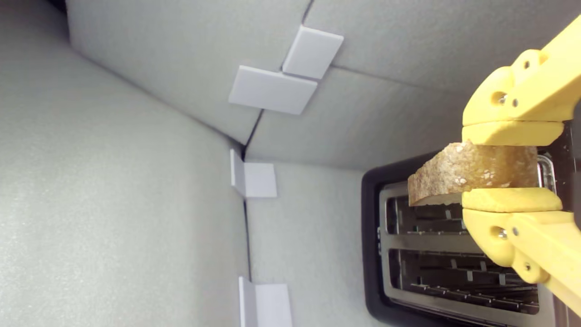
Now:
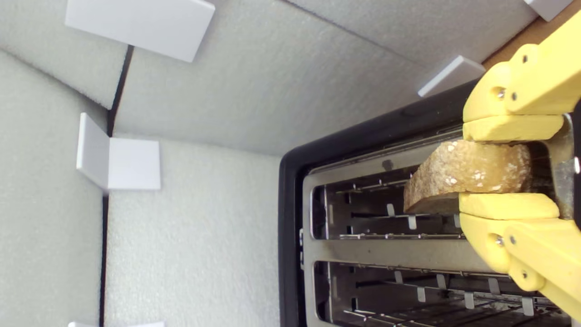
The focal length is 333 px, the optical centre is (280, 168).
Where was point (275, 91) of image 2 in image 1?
[356, 126]
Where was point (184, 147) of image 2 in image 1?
[290, 167]
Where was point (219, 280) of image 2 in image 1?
[319, 261]
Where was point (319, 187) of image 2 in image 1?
[391, 198]
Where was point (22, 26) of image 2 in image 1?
[203, 102]
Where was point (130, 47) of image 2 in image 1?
[262, 110]
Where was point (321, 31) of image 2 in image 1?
[391, 86]
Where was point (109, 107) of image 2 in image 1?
[244, 144]
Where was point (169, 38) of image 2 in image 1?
[287, 102]
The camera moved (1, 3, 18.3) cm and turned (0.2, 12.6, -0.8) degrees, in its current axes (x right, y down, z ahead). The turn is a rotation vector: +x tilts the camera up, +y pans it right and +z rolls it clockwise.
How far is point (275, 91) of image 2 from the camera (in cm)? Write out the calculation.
Match in image 1: (356, 126)
Lens distortion: small
Without the rotation = (356, 126) rotated by (-0.2, -12.6, 0.8) degrees = (282, 129)
Shift in y = 129 - 91 = 38 px
Pixels from centre = 129 - 168 = -39 px
Depth = (focal length * move down - pixels from centre * move ahead) / shift = (333 * 3 - (-39) * 18.3) / 38 = (999 - (-713.7)) / 38 = 1712.7 / 38 = 45.1 cm
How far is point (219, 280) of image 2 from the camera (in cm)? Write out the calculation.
Match in image 1: (319, 261)
Lens distortion: small
Without the rotation = (319, 261) rotated by (-0.2, -12.6, 0.8) degrees = (244, 262)
Shift in x = 244 - 219 = 25 px
Pixels from centre = 244 - 280 = -36 px
Depth = (focal length * move right - pixels from centre * move ahead) / shift = (333 * 1 - (-36) * 18.3) / 25 = (333 - (-658.8)) / 25 = 991.8 / 25 = 39.7 cm
